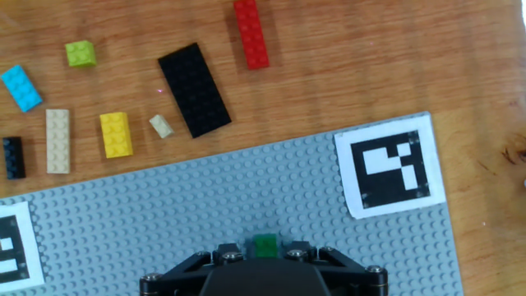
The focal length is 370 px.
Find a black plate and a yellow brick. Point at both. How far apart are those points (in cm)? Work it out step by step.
Black plate: at (195, 89), depth ≈ 27.5 cm
Yellow brick: at (115, 135), depth ≈ 27.2 cm
Offset in the image plane ≈ 6.7 cm
Depth offset = 27.5 − 27.2 = 0.3 cm
Distance = √(offset in the image plane² + depth offset²) = √(6.7² + 0.3²) = 6.7 cm
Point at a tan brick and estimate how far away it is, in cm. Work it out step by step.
Position in the image: (57, 141)
Edge pixels: (58, 109), (58, 173)
Span in pixels = 173 − 109 = 64 px
Real span ≈ 4.8 cm
Depth = focal length × real span ÷ span in pixels = 370 × 4.8 ÷ 64 = 27.8 cm
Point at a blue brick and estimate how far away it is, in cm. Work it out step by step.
Position in the image: (20, 87)
Edge pixels: (9, 70), (33, 107)
Span in pixels = √((33 − 9)² + (107 − 70)²) = 44 px
Real span ≈ 3.3 cm
Depth = focal length × real span ÷ span in pixels = 370 × 3.3 ÷ 44 = 27.8 cm
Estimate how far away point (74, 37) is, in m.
0.28
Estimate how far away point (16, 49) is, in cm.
28.2
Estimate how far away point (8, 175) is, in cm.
27.4
